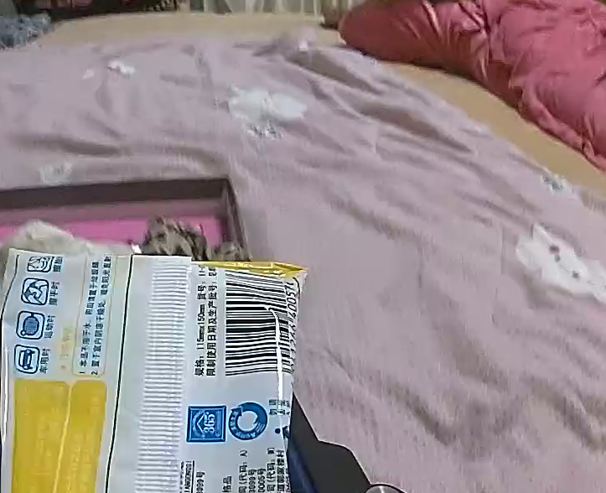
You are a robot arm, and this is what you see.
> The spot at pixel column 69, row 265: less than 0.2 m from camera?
Yes.
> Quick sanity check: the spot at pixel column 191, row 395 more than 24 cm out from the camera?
No.
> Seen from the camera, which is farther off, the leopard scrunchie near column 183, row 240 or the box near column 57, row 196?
The box.
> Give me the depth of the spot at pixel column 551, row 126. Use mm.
About 698 mm.
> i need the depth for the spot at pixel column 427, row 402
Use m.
About 0.232 m.
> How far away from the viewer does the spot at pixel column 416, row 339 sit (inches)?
About 10.6 in.
